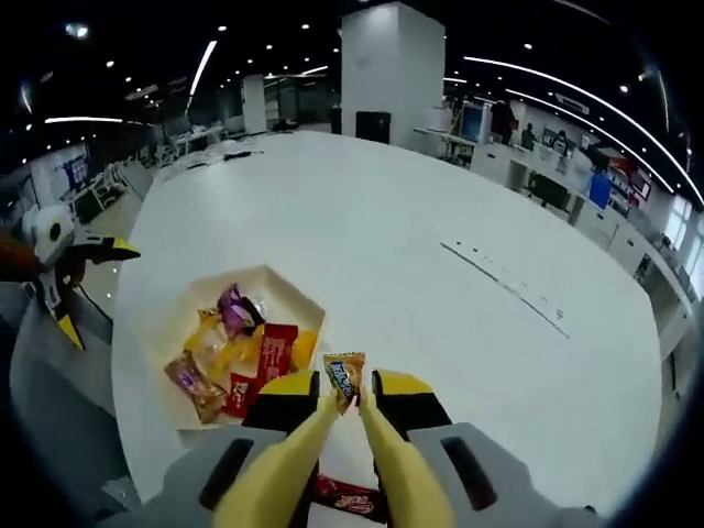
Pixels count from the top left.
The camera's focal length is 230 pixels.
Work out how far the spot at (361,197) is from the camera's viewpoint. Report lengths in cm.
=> Looks like 54.1 cm.
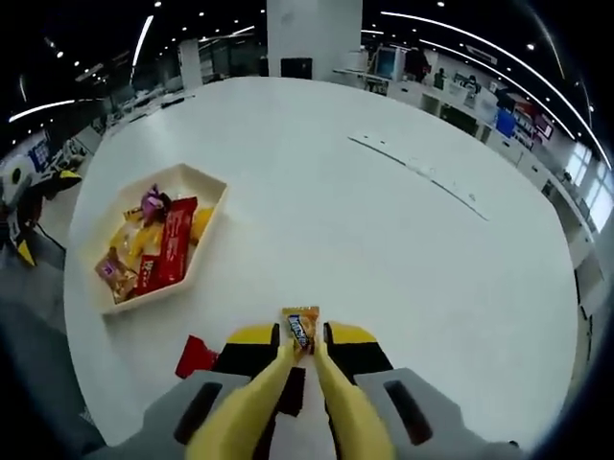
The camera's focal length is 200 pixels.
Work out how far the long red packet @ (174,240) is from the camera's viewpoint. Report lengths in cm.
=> Looks like 15.5 cm.
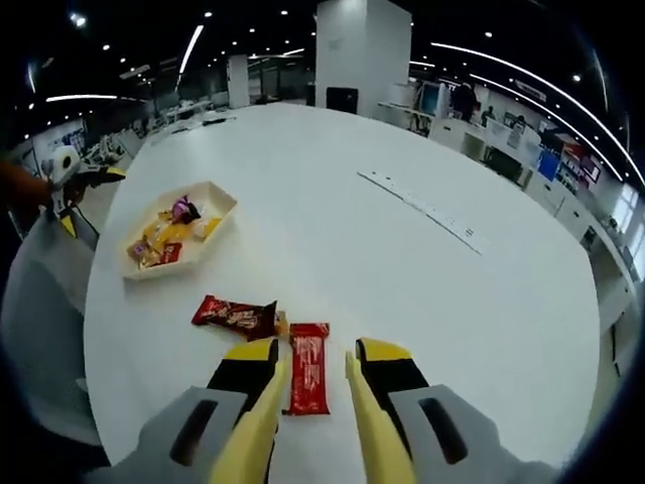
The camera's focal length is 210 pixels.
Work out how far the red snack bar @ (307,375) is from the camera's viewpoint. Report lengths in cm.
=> Looks like 14.6 cm.
